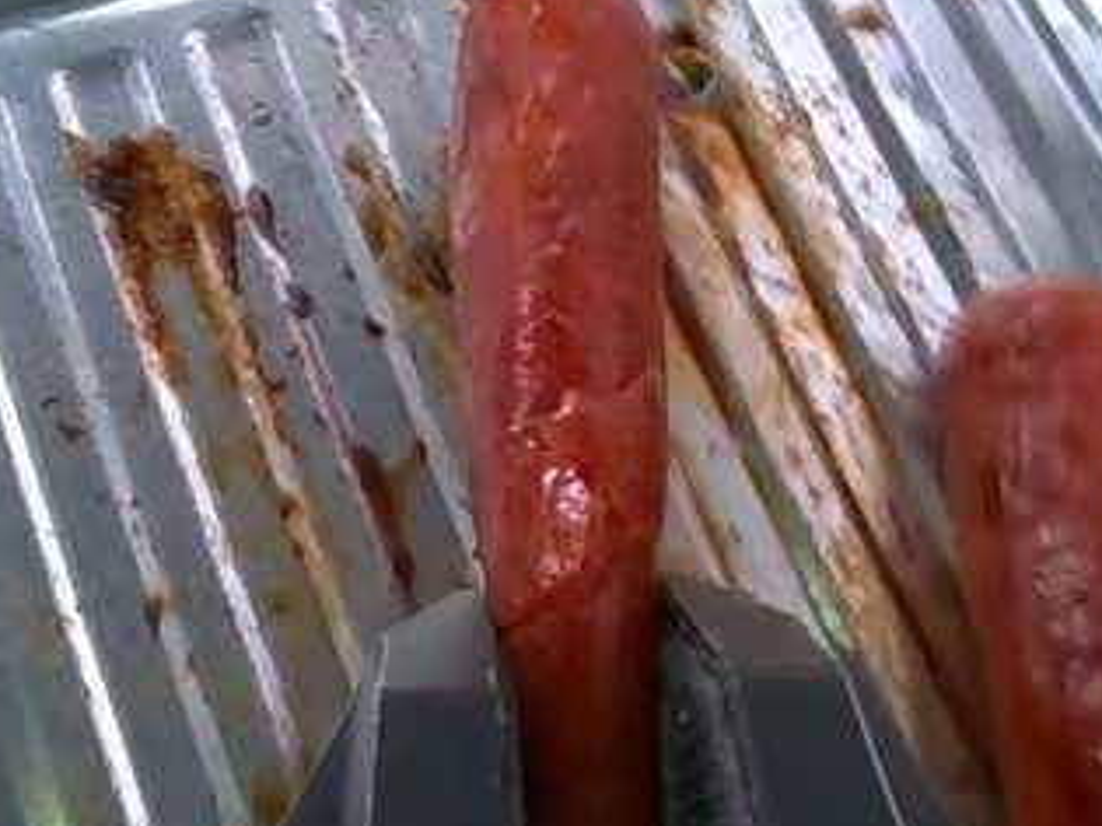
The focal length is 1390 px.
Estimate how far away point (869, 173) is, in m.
0.136
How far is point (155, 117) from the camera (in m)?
0.132
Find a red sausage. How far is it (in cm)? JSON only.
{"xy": [564, 306], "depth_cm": 9.7}
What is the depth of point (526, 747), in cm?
8.9
